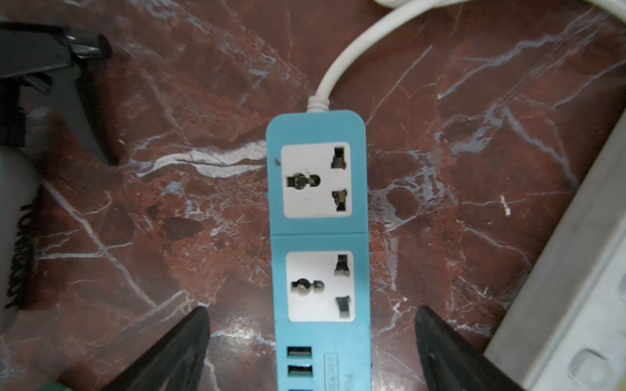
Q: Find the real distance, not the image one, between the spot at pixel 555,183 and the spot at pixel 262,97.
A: roughly 17.8 centimeters
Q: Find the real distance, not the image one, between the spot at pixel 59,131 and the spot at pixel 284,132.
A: roughly 16.4 centimeters
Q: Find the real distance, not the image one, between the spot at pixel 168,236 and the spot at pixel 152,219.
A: roughly 1.5 centimeters
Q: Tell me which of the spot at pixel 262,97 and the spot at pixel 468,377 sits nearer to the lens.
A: The spot at pixel 468,377 is closer.
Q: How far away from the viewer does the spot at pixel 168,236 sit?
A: About 14.8 centimeters.
